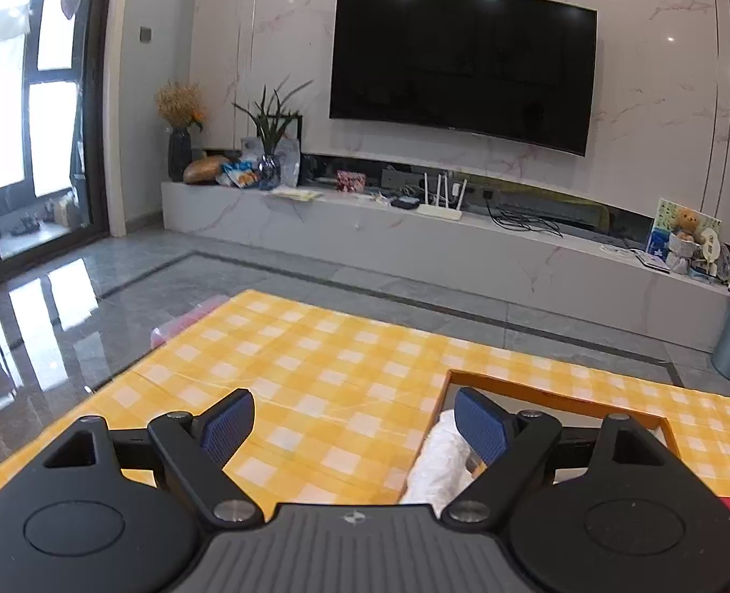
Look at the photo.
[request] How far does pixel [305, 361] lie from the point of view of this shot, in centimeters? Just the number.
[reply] 50
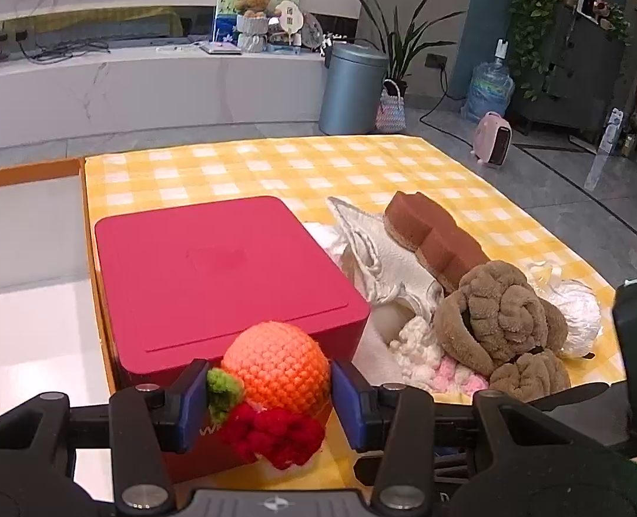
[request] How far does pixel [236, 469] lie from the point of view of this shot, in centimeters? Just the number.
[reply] 25
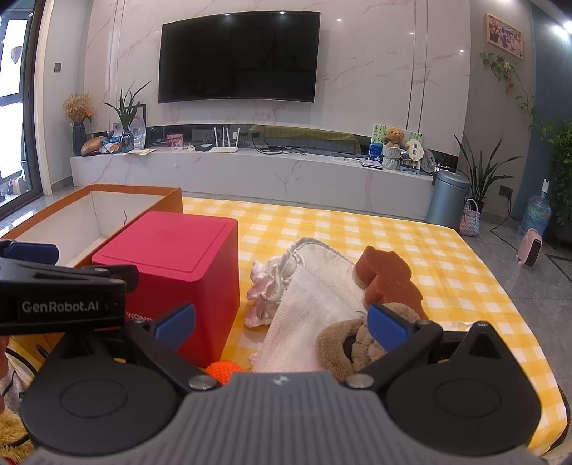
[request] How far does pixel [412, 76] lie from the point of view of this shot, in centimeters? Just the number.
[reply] 149
